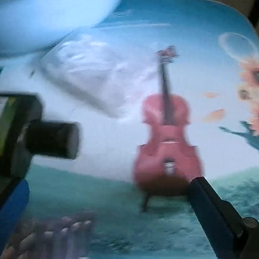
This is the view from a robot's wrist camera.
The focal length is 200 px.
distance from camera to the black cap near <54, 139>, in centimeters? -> 11.3 centimeters
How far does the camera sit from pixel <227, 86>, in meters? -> 0.154 meters
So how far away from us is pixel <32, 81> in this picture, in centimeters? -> 15.7 centimeters
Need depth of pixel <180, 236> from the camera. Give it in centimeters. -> 10.5 centimeters
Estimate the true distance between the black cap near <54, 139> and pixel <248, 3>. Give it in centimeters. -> 79.3 centimeters
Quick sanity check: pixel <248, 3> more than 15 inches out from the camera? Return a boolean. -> True
